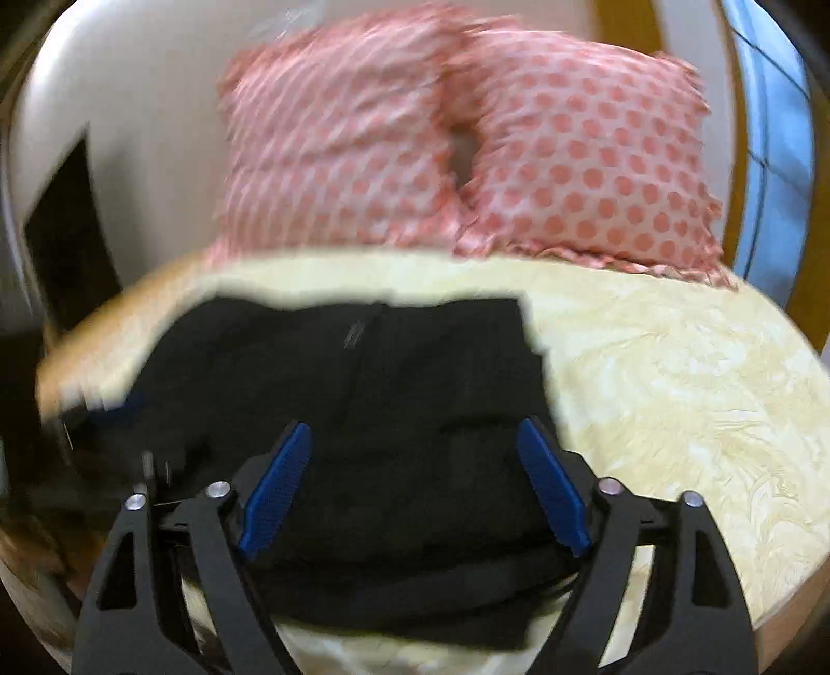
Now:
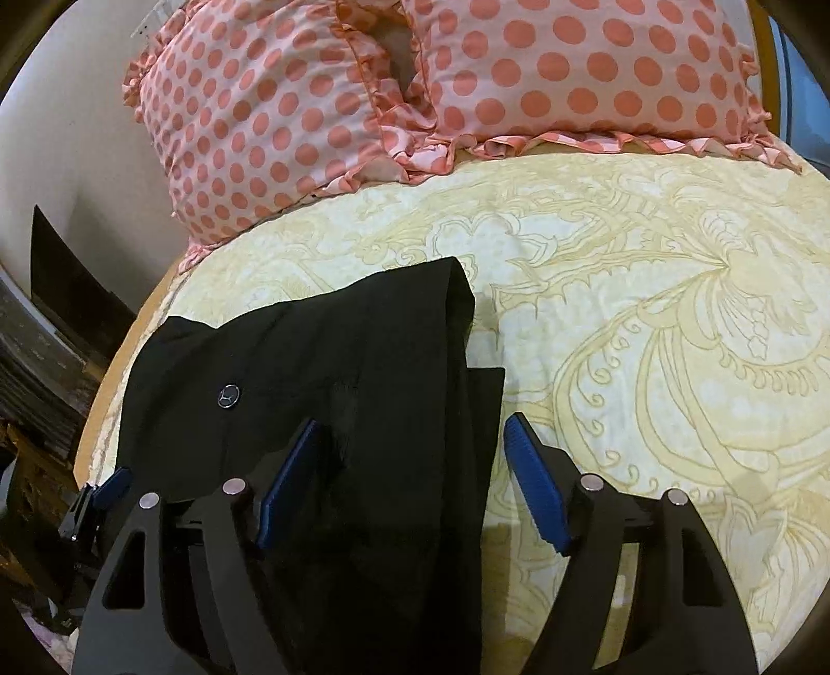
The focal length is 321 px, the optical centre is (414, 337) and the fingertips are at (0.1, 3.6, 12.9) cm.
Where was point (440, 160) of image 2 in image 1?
[479, 248]
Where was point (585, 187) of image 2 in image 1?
[578, 286]
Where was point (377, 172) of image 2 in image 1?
[429, 242]
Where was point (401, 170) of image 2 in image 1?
[449, 247]
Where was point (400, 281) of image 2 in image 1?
[475, 308]
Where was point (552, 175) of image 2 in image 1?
[555, 276]
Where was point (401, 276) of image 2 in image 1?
[477, 304]
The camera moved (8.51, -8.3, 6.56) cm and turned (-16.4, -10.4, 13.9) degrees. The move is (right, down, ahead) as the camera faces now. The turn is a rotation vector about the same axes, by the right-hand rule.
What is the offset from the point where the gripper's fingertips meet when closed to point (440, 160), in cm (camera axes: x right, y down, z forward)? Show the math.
In image 1: (479, 248)
Lens distortion: noticeable, but triangulation still works here
With the camera's turn undone = (479, 248) rotated by (16.4, 10.4, -13.9) degrees = (516, 105)
Disparity in x = 516 - 440 = 76 px
Pixels from centre = 516 - 414 = 102 px
Depth = (focal length * move right - pixels from centre * move ahead) / disparity = (321 * 8.51 - 102 * 6.56) / 76 = (2731.71 - 669.12) / 76 = 2062.59 / 76 = 27.1 cm
Right of the camera: about 2.4 cm
Down from the camera: about -16.8 cm
Offset = (right, down, depth) - fingertips = (2.4, -16.8, 27.1) - (0.1, 3.6, 12.9) = (2.3, -20.4, 14.2) cm
Between the fingers? no
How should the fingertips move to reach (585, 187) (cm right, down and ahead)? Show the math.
In image 1: (578, 286)
Lens distortion: too large to triangulate
Estimated depth: about 18.9 cm
Right of the camera: about 12.3 cm
Down from the camera: about -10.8 cm
Offset = (right, down, depth) - fingertips = (12.3, -10.8, 18.9) - (0.1, 3.6, 12.9) = (12.2, -14.4, 6.0) cm
Between the fingers? no
